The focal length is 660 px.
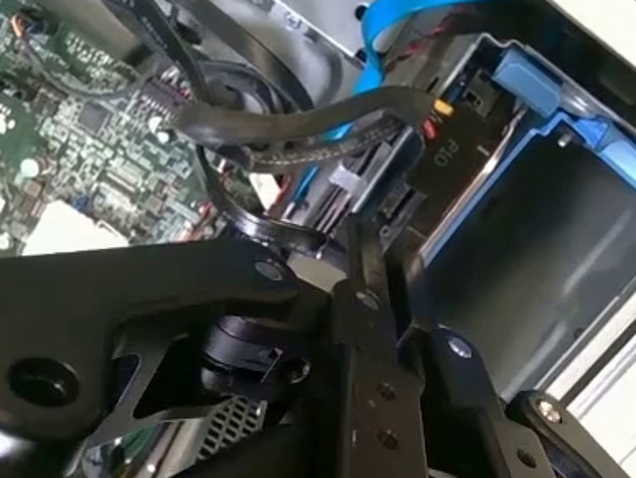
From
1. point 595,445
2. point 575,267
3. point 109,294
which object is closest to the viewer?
point 109,294

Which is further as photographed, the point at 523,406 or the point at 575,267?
the point at 575,267

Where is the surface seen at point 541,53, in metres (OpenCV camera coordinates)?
(0.053, -0.044, 0.156)

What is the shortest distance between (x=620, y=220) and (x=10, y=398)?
0.178 meters

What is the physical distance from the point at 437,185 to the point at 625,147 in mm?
46

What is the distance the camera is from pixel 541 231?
0.240 meters

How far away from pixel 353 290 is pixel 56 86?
229 millimetres

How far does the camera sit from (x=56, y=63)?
30.0 cm

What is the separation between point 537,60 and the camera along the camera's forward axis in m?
0.156

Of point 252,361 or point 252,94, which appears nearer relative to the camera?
point 252,361

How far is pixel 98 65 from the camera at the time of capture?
11.75 inches

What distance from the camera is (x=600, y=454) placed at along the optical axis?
10.8 cm

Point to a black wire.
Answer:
(303,124)

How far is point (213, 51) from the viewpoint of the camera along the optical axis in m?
0.295

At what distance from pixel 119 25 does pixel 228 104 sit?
5.8 centimetres

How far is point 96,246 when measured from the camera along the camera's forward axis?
0.318 metres

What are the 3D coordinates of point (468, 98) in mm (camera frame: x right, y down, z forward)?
(37, -35, 162)

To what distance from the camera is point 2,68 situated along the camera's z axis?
0.993ft
